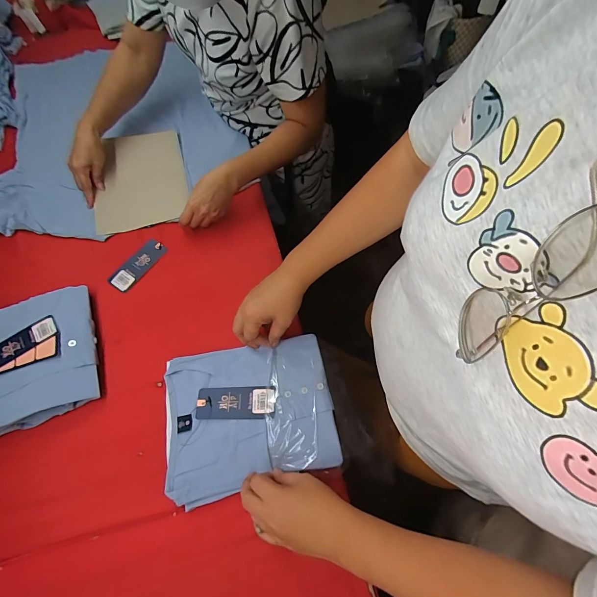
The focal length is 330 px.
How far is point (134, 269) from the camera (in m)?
0.64
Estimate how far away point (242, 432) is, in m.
0.49
